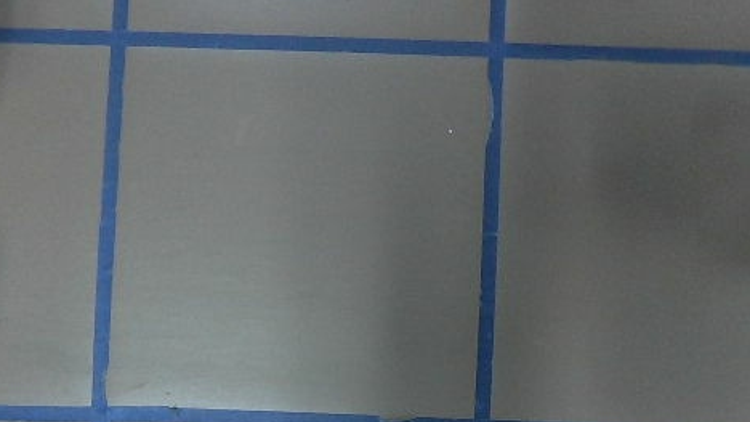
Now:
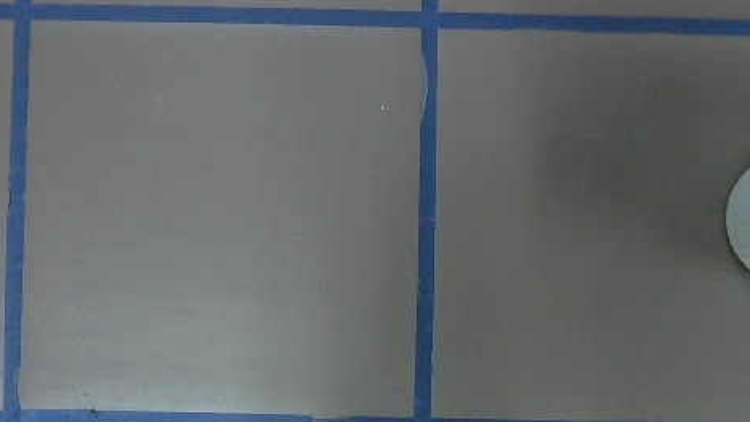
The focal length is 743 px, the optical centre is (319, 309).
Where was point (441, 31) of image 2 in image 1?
[506, 60]
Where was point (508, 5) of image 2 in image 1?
[567, 37]
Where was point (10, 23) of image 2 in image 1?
[107, 48]
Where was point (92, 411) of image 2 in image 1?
[173, 408]
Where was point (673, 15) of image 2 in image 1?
[722, 47]
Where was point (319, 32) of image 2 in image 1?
[391, 60]
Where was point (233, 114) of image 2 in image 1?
[309, 135]
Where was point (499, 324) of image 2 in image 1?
[555, 334]
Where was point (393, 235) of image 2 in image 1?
[457, 248]
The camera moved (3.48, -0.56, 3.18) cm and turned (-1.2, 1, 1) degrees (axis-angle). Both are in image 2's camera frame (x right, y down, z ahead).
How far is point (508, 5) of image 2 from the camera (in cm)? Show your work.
In image 1: (567, 37)
Lens distortion: small
Without the rotation = (567, 37) rotated by (1.2, -1, -1) degrees = (550, 17)
Shift in x = 550 - 508 = 42 px
Pixels from centre = 550 - 319 = 231 px
Depth = (focal length * move right - pixels from centre * move ahead) / shift = (743 * 3.48 - 231 * 3.18) / 42 = (2585.64 - 734.58) / 42 = 1851.06 / 42 = 44.1 cm
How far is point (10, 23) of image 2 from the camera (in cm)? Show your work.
In image 1: (107, 48)
Lens distortion: small
Without the rotation = (107, 48) rotated by (1.2, -1, -1) degrees = (87, 33)
Shift in x = 87 - 10 = 77 px
Pixels from centre = 87 - 319 = -232 px
Depth = (focal length * move right - pixels from centre * move ahead) / shift = (743 * 3.48 - (-232) * 3.18) / 77 = (2585.64 - (-737.76)) / 77 = 3323.4 / 77 = 43.2 cm
